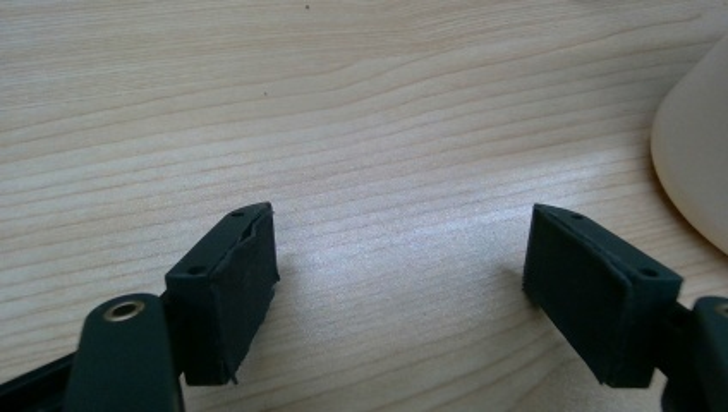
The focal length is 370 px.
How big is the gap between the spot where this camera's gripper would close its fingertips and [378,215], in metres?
0.007

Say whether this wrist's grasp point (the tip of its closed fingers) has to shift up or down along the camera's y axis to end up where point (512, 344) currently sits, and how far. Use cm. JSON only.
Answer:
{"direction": "down", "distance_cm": 2.8}

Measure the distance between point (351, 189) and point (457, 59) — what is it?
0.075 m

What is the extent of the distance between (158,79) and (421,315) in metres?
0.131

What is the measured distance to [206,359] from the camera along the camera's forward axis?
0.215ft

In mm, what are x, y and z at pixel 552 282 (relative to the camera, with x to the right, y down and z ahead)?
(41, 17, 81)

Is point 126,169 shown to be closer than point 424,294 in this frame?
No

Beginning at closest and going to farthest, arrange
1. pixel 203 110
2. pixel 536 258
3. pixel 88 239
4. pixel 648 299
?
pixel 648 299, pixel 536 258, pixel 88 239, pixel 203 110

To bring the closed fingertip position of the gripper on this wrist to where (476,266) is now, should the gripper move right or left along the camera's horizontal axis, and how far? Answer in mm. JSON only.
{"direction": "right", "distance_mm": 23}

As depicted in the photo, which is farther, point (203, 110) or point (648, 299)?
point (203, 110)

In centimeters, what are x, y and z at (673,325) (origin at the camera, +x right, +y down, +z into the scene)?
(5.1, 2.0, 6.1)

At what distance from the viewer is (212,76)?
145mm

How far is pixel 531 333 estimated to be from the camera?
98mm

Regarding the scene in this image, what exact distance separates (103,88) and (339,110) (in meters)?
0.092

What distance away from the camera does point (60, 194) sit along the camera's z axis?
0.119 metres

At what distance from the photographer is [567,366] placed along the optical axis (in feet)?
0.308

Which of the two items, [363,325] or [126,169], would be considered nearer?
[363,325]

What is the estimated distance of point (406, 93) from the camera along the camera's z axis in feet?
0.462

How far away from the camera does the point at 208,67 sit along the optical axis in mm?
148

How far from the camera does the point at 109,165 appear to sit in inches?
4.90

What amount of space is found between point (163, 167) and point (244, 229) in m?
0.066

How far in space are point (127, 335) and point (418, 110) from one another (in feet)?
0.370

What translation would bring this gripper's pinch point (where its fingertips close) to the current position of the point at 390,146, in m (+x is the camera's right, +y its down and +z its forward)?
(-0.001, -0.028, 0.015)

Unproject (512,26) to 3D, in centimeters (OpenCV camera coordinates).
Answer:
(6.4, -7.8, 16.1)

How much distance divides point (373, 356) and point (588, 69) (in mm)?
138

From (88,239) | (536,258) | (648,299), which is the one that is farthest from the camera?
(88,239)

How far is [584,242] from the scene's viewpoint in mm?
71
